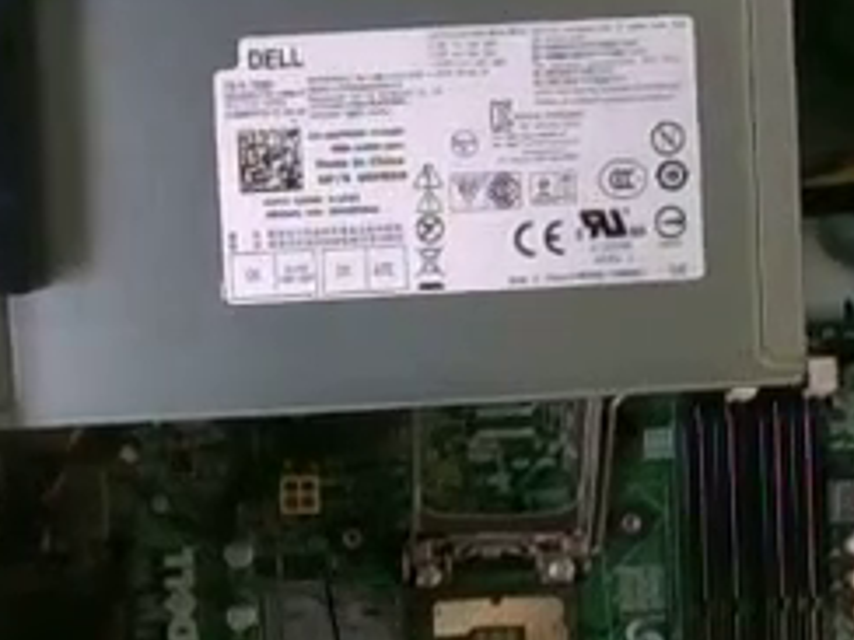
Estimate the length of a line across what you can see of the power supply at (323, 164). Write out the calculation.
True span ~ 12.1 cm
Edges: (40, 181), (792, 136)
Span in pixels = sqrt((792 - 40)**2 + (181 - 136)**2) = 753 px
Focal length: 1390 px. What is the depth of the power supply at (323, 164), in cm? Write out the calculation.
Distance from the camera = focal length * true span / span in pixels = 1390 * 12.1 / 753 = 22.3 cm
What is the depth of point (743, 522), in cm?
36.5
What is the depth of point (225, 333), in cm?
22.3
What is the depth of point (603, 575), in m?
0.370
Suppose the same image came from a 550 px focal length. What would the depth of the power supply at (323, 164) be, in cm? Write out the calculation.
Distance from the camera = focal length * true span / span in pixels = 550 * 12.1 / 753 = 8.8 cm
